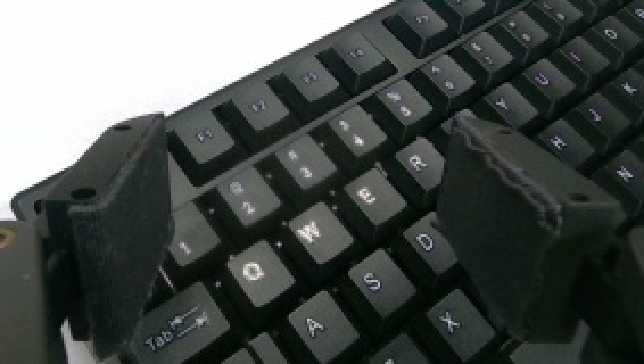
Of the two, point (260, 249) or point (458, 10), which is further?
point (458, 10)

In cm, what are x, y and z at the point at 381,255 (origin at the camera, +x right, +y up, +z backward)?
(1.5, -1.9, -12.7)

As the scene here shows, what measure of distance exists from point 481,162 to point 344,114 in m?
0.06

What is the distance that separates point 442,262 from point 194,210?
0.07 meters

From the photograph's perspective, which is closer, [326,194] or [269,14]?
[326,194]

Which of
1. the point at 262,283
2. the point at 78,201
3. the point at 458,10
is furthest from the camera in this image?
the point at 458,10

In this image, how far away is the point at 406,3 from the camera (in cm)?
17.6

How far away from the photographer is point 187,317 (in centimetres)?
11.1

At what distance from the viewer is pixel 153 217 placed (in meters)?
0.10

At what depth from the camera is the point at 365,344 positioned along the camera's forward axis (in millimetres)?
118

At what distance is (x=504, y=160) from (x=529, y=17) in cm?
11.0

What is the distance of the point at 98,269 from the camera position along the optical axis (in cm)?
7.3

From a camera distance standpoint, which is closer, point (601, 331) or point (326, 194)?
point (601, 331)

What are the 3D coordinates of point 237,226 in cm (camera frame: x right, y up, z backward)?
(-2.2, -1.1, -12.5)

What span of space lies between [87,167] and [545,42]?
6.07 inches

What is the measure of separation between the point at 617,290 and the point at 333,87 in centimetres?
9.6

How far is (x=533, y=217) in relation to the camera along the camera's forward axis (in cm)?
8.0

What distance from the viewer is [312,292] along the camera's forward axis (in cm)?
12.4

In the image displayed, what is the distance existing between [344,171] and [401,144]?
20 mm

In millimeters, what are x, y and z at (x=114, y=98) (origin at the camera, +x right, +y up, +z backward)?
(-69, 28, -160)

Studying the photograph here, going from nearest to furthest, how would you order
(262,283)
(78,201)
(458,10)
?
(78,201), (262,283), (458,10)

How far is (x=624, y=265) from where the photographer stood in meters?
0.07

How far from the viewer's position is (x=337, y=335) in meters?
0.12
